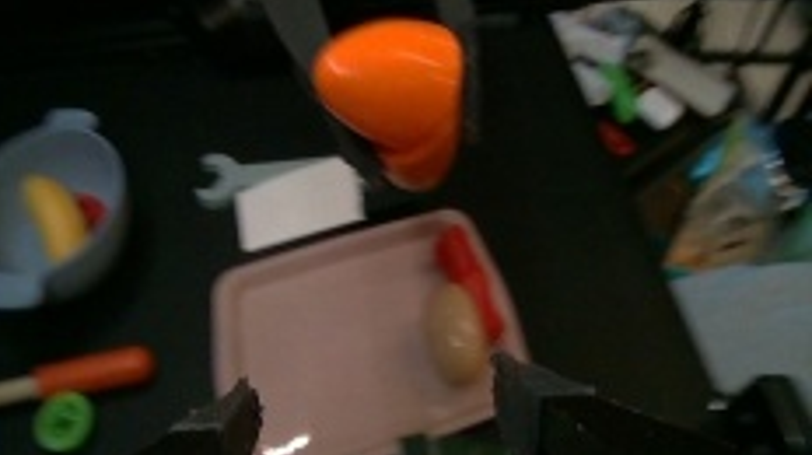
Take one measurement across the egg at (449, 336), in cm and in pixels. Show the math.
Physical size ~ 4.0 cm
Endpoints: (427, 344), (480, 326)
Apparent size = sqrt((480 - 427)**2 + (344 - 326)**2) = 56 px
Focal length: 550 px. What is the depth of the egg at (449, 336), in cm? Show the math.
Depth = focal length * physical size / apparent size = 550 * 4.0 / 56 = 39.3 cm
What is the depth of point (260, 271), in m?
0.443
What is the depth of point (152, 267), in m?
0.452
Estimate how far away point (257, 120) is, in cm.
53.1
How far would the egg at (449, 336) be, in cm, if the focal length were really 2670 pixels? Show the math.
Depth = focal length * physical size / apparent size = 2670 * 4.0 / 56 = 190.7 cm
